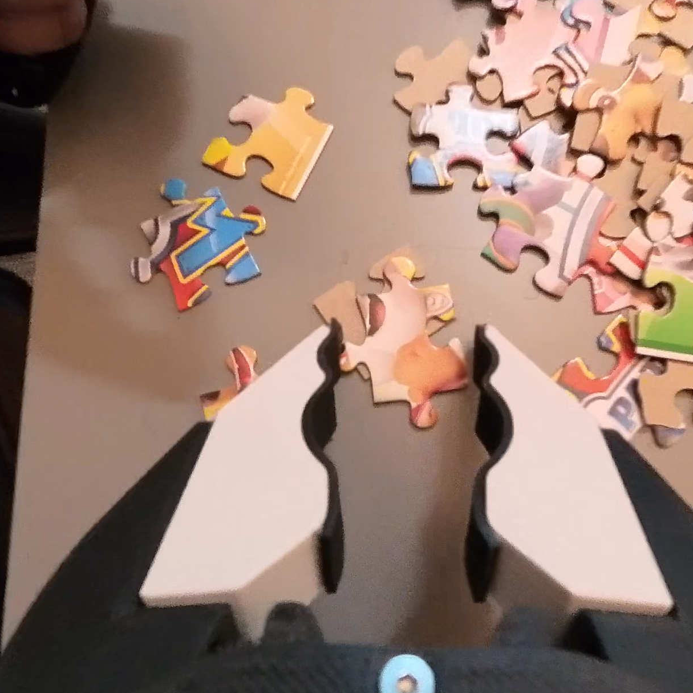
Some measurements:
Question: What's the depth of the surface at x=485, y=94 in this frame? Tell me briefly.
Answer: Depth: 174 mm.

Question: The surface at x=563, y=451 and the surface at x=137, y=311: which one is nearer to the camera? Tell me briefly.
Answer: The surface at x=563, y=451, by the look of it.

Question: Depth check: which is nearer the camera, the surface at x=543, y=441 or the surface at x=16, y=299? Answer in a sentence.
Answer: The surface at x=543, y=441 is closer to the camera.

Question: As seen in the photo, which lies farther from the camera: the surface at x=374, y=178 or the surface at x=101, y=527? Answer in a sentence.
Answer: The farther one is the surface at x=374, y=178.

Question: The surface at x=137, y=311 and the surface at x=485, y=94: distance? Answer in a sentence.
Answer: I get 152 mm.

